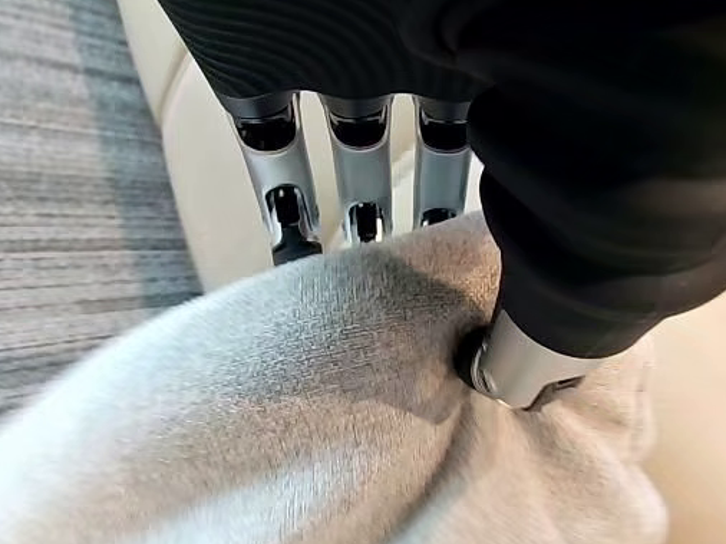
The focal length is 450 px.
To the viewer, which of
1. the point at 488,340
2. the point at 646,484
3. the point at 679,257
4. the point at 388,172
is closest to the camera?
the point at 679,257

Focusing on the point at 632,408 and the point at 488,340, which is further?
the point at 632,408

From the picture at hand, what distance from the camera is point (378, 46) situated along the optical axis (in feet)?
0.244

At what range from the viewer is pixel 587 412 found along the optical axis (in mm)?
105

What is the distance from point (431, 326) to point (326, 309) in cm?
2.2

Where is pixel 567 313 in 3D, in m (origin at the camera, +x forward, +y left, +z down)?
(0.059, -0.028, 0.006)

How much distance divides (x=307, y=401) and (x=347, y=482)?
0.056 ft

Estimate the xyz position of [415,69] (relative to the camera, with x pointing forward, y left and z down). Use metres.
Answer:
(0.078, -0.009, -0.033)

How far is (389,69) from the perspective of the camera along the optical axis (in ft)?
0.260

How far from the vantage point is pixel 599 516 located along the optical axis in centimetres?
9.9

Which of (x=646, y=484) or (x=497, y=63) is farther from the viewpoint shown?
(x=646, y=484)

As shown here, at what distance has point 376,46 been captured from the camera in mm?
74

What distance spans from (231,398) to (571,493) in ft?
0.263

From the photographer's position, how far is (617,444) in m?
0.106

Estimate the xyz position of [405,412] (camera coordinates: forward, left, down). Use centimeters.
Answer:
(8.7, -0.8, 2.8)

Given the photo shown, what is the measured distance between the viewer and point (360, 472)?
0.082 metres

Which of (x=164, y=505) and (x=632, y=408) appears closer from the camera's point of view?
(x=164, y=505)

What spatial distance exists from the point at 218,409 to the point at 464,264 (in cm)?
5.8

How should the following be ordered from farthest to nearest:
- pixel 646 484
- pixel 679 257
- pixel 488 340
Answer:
pixel 646 484
pixel 488 340
pixel 679 257

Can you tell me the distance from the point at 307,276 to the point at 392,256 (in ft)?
0.059

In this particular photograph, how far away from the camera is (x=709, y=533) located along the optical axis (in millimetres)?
110

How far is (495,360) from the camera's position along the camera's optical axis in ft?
0.261

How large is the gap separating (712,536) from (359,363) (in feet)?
0.373
